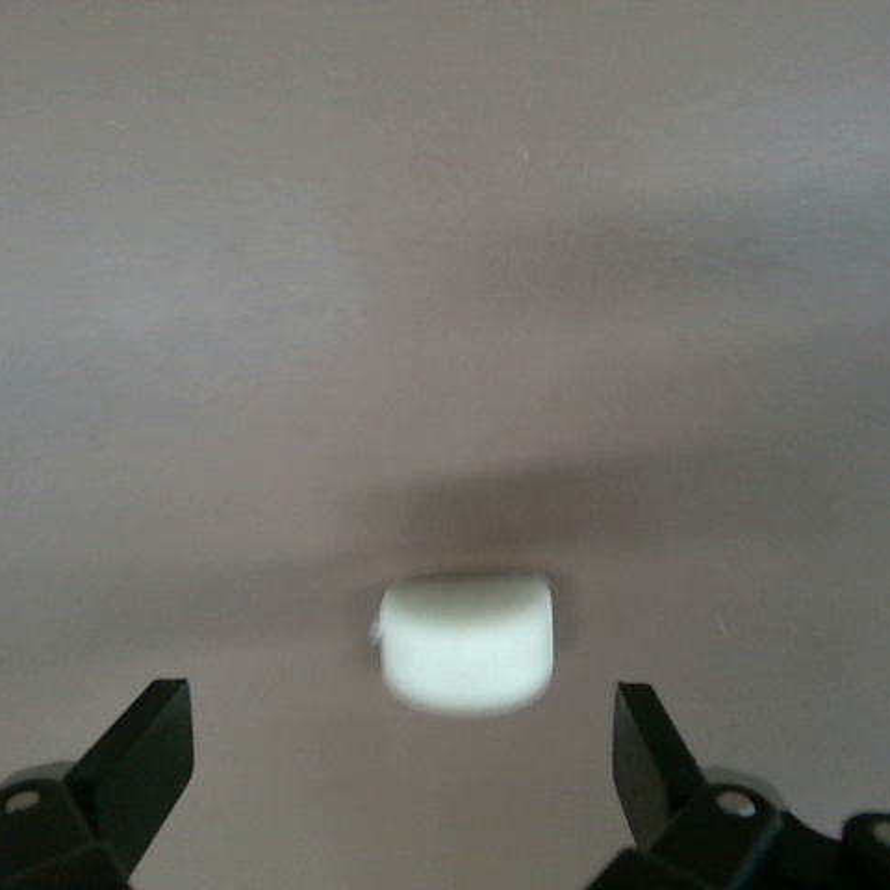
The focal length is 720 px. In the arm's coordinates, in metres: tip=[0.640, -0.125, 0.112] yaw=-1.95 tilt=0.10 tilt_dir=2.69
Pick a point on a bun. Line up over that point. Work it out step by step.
Bun: pixel (470, 642)
Going straight down, the gripper lands at: (422, 561)
Error right in the picture ≈ 0.017 m
Error up in the picture ≈ -0.014 m
Picture right, in the arm's axes = (cos(yaw), sin(yaw)) = (cos(-1.95), sin(-1.95)) = (-0.370, -0.929)
Picture up, in the arm's axes = (-sin(yaw), cos(yaw)) = (0.929, -0.370)
Move = error right × picture right + error up × picture up = 0.017 × (-0.370, -0.929) + (-0.014) × (0.929, -0.370) = (-0.019, -0.011) m
Goal = tip + move = (0.640, -0.125) + (-0.019, -0.011) = (0.621, -0.136) m
Distance to move = √((-0.019)² + (-0.011)²) = 0.022 m
Lined up to begin with (within 0.02 m)? 0.022 ≥ 0.02, so no
